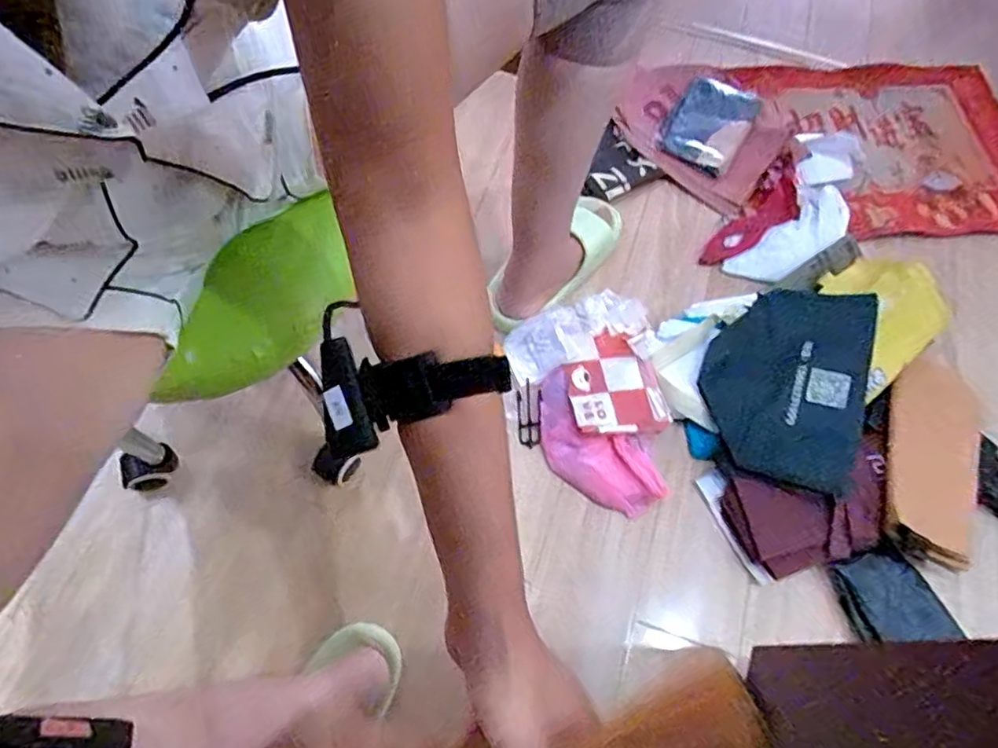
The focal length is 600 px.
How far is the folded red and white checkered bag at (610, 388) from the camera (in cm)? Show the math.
Edges: (566, 393), (661, 393)
Real size ≈ 12.4 cm
Apparent size = 661 − 566 = 95 px
Depth = focal length × real size ÷ apparent size = 600 × 12.4 ÷ 95 = 78.3 cm
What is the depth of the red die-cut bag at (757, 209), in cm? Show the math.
Edges: (791, 154), (699, 264)
Real size ≈ 23.0 cm
Apparent size = √((791 − 699)² + (264 − 154)²) = 143 px
Depth = focal length × real size ÷ apparent size = 600 × 23.0 ÷ 143 = 96.5 cm
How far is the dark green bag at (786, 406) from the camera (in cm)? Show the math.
Edges: (786, 290), (786, 485)
Real size ≈ 24.8 cm
Apparent size = 485 − 290 = 195 px
Depth = focal length × real size ÷ apparent size = 600 × 24.8 ÷ 195 = 76.3 cm
